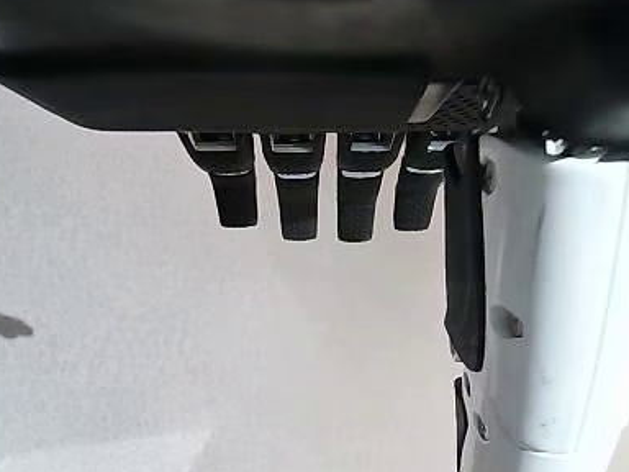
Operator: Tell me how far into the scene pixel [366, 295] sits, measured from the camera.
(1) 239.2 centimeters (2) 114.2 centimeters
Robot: 2
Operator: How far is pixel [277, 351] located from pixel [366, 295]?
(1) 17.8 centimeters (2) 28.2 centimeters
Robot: 2
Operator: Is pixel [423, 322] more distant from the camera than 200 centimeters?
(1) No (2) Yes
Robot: 1
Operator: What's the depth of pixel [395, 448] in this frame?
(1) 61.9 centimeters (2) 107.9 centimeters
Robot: 2
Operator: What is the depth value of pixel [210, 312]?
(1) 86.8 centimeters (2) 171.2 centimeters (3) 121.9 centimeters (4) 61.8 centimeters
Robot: 1
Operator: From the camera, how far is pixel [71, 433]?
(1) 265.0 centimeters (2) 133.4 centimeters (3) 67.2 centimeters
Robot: 3
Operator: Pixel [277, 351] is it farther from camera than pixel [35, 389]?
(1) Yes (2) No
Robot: 1
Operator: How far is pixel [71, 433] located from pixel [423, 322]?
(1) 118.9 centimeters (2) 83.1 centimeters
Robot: 2
